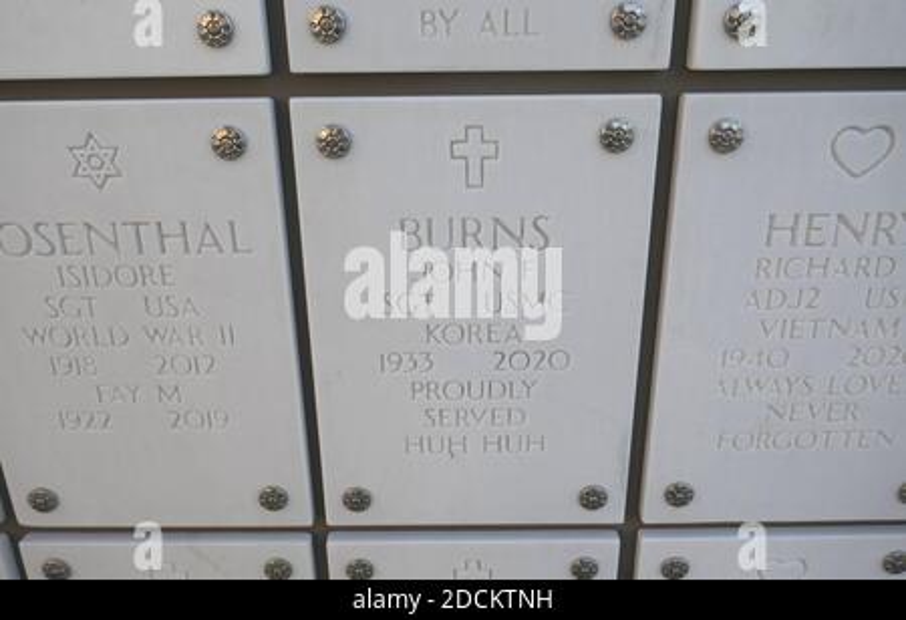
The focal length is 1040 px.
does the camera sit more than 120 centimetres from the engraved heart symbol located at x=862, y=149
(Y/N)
N
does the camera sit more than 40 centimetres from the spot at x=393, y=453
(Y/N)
Y
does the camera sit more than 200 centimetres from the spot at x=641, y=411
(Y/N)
N
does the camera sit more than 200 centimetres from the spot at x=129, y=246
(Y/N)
N
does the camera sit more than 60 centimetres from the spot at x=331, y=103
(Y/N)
Y
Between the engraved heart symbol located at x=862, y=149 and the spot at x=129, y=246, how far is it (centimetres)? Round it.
~62 centimetres
